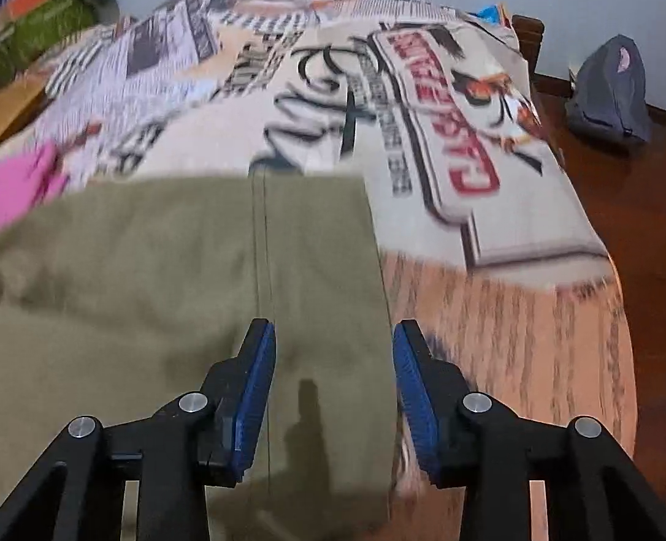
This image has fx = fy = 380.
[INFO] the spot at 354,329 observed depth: 18 cm
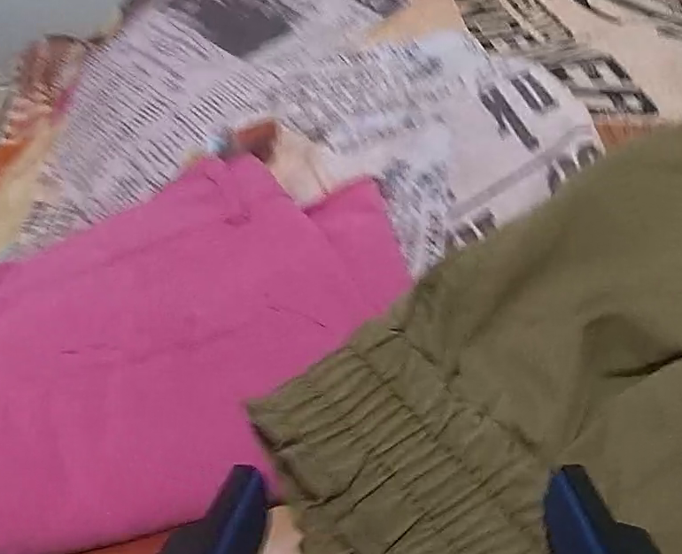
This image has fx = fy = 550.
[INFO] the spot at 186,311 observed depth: 22 cm
